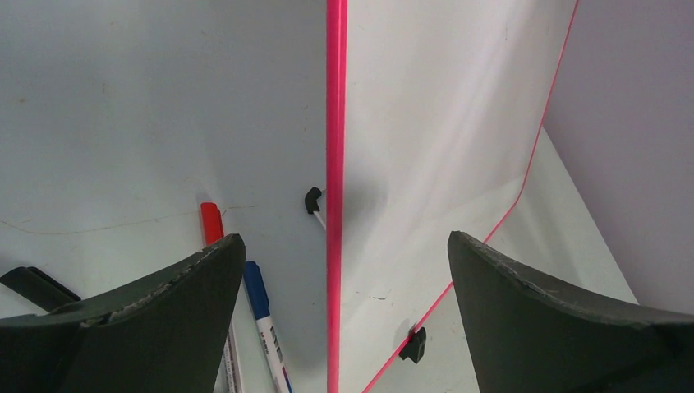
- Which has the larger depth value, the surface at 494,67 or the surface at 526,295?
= surface at 494,67
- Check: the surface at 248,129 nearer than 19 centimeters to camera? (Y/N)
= N
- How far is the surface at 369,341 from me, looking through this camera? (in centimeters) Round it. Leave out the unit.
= 23
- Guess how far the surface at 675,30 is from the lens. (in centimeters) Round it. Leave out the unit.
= 63
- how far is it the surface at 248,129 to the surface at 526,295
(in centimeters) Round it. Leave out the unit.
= 29
